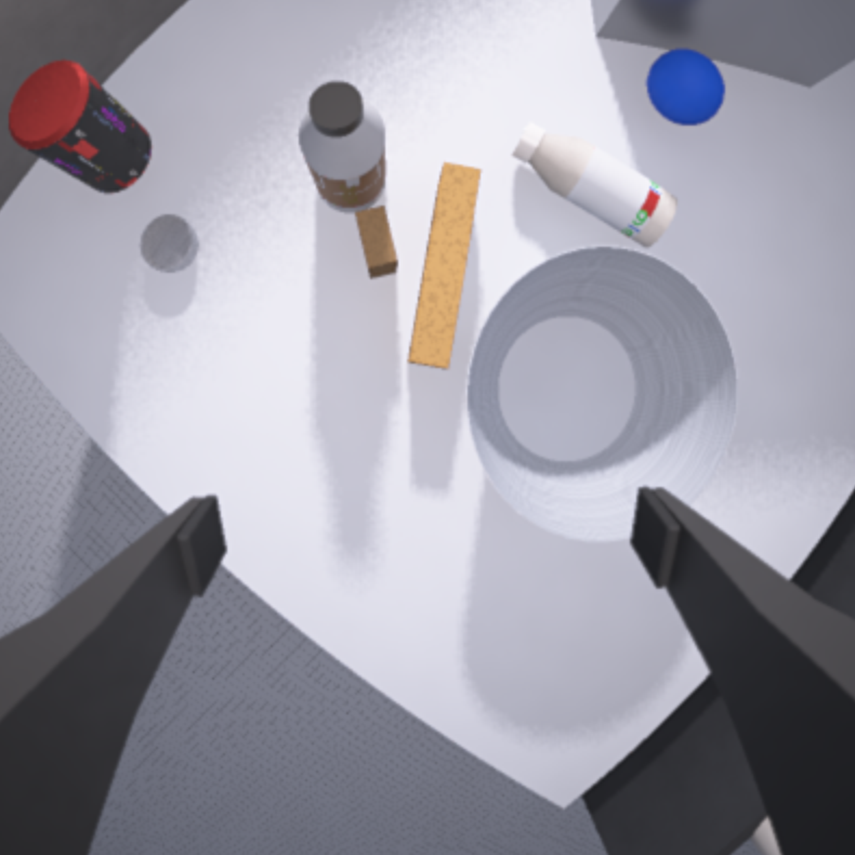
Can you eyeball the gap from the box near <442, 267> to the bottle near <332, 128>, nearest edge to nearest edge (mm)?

39

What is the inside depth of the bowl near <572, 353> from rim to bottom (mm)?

92

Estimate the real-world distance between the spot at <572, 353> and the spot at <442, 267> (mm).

126

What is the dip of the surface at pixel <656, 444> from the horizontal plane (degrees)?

67

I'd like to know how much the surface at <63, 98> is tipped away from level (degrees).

0

